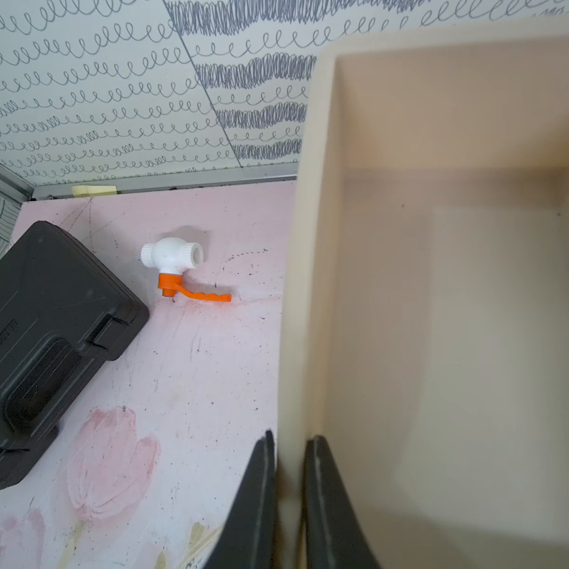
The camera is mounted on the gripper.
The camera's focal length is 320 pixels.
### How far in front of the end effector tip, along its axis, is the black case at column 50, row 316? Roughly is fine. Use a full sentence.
To be level with the black case at column 50, row 316, the gripper must still advance 0.23 metres.

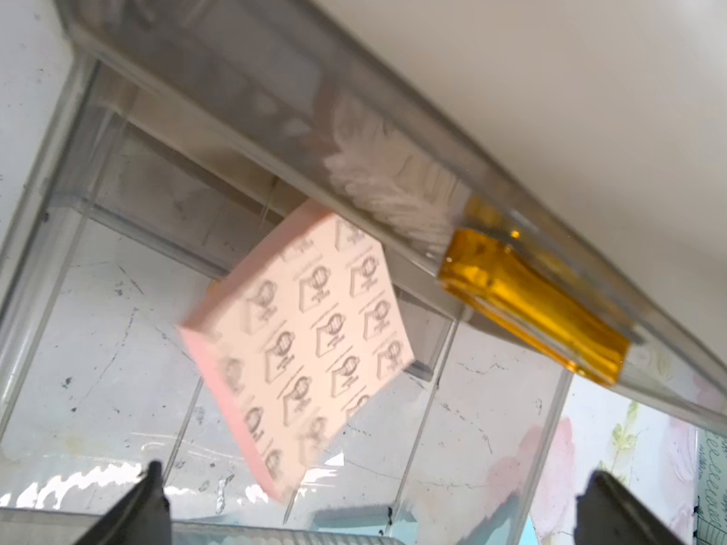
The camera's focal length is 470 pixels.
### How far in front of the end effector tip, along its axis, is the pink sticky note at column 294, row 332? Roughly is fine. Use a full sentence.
To be level with the pink sticky note at column 294, row 332, the gripper must still advance 0.07 metres.

